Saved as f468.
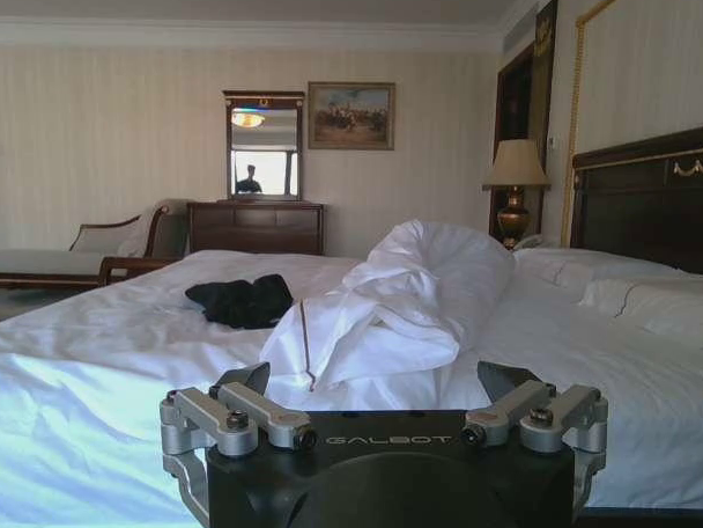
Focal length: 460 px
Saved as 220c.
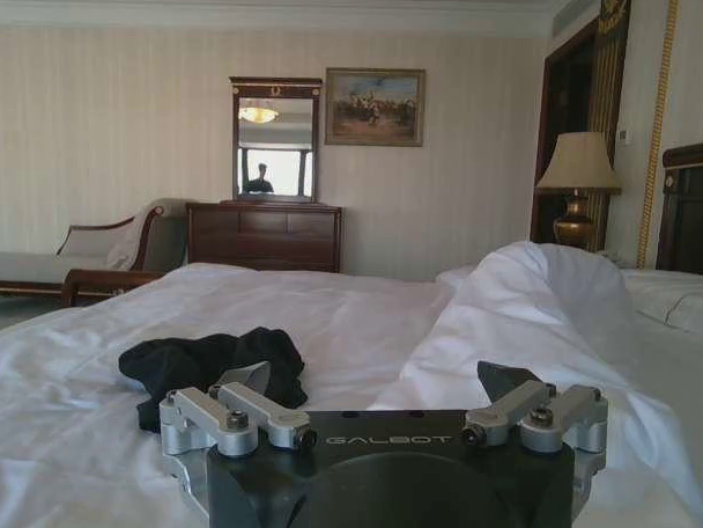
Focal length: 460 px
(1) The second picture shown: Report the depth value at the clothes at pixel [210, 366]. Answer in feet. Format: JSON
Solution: {"estimate_ft": 2.3}
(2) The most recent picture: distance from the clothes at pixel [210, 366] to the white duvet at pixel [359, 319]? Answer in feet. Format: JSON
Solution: {"estimate_ft": 1.5}
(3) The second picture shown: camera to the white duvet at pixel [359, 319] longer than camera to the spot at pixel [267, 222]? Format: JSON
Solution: {"estimate": false}
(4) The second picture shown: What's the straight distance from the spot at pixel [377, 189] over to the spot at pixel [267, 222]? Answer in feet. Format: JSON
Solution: {"estimate_ft": 3.2}
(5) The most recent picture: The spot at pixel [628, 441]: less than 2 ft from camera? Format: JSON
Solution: {"estimate": true}
